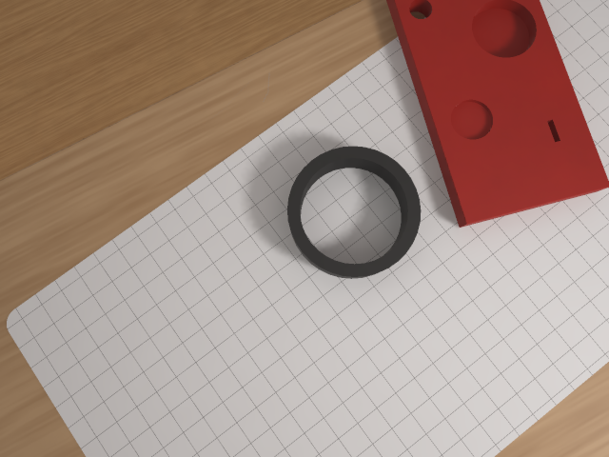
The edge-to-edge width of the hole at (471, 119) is 3.1 cm.
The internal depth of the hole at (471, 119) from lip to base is 0.4 cm.
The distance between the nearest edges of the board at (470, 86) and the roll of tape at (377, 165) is 2.9 cm.
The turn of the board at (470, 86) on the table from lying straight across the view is 75 deg.
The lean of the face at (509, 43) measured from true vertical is 90 deg.
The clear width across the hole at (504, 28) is 4.9 cm.
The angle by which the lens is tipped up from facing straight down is 9 deg.
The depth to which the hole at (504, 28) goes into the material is 1.1 cm.
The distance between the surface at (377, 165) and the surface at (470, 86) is 9.6 cm.
